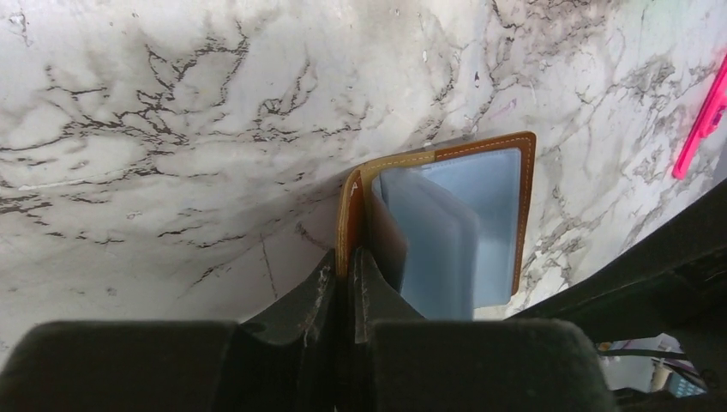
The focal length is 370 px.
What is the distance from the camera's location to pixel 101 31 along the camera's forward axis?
100 millimetres

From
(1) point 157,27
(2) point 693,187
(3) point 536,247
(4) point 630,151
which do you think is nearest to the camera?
(1) point 157,27

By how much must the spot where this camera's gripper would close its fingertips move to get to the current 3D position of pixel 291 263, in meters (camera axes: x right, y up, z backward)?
(-0.025, -0.004, -0.010)

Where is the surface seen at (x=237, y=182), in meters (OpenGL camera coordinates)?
(-0.047, 0.010, -0.135)

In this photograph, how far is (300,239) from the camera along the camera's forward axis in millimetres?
158

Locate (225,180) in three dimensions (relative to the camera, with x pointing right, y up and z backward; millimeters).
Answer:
(-50, 11, -132)

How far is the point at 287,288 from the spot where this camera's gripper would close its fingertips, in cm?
3.4

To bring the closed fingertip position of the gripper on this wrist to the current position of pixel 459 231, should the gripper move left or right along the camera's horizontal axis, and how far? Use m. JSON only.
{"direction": "right", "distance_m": 0.038}

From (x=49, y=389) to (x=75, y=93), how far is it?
100 mm

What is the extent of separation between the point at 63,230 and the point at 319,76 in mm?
97

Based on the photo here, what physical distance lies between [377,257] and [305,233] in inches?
1.42

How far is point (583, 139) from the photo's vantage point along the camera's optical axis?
0.930ft

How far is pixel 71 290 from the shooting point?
0.374 ft

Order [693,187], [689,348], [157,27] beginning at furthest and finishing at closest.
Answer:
[693,187], [689,348], [157,27]

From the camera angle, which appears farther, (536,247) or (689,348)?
(536,247)

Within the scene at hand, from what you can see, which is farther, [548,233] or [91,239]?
[548,233]

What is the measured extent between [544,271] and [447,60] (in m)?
0.21

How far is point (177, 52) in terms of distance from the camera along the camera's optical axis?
112mm

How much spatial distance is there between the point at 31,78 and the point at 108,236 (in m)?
0.05

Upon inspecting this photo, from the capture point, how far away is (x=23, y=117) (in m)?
0.10

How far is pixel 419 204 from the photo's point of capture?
0.13m

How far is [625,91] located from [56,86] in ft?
1.19

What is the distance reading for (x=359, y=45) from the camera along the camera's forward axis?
14.7cm

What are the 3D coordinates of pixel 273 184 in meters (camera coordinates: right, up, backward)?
(-0.036, 0.010, -0.144)

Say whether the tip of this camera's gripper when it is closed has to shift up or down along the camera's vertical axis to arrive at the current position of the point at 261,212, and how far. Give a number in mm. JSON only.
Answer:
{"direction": "up", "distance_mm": 18}

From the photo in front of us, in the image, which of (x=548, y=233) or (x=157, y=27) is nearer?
(x=157, y=27)

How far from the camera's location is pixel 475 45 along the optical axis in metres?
0.18
